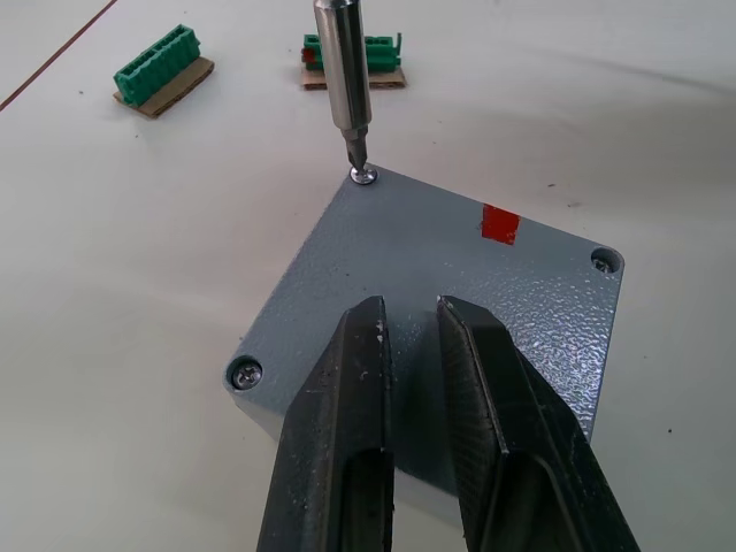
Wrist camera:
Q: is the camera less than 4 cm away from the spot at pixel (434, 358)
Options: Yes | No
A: No
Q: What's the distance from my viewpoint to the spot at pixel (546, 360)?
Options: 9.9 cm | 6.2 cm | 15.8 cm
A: 9.9 cm
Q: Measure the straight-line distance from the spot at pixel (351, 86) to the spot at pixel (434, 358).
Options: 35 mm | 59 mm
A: 59 mm
